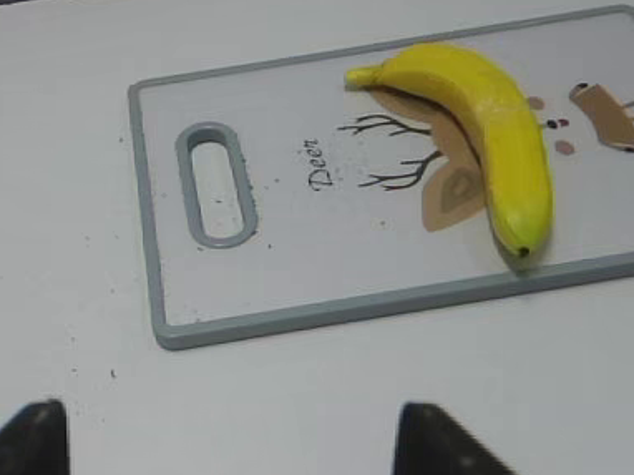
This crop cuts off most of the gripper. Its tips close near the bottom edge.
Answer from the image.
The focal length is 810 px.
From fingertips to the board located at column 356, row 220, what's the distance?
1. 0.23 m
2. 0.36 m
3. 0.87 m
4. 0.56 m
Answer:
2.
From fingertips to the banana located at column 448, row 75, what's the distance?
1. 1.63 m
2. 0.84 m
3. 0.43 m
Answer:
3.
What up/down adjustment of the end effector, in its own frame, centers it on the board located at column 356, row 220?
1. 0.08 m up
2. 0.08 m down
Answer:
2.
